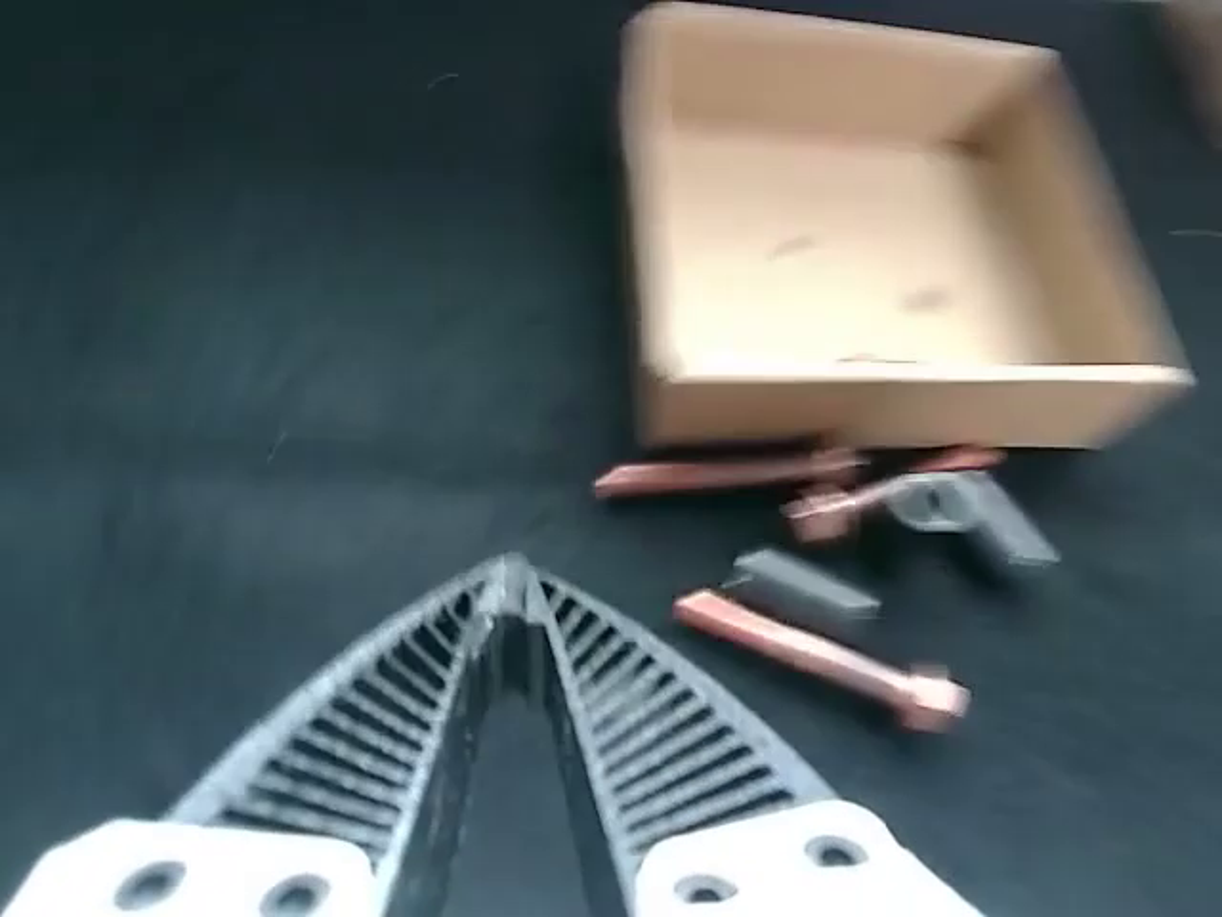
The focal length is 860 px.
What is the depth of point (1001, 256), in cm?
32.6
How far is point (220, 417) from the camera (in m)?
0.268
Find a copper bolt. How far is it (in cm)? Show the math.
Pixel: (837, 467)
Edge pixels: (595, 480), (860, 464)
Span in the image = √((860 − 595)² + (480 − 464)²) = 265 px
Real span ≈ 8.0 cm
Depth = focal length × real span ÷ span in the image = 860 × 8.0 ÷ 265 = 26.0 cm
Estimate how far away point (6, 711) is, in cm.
21.3
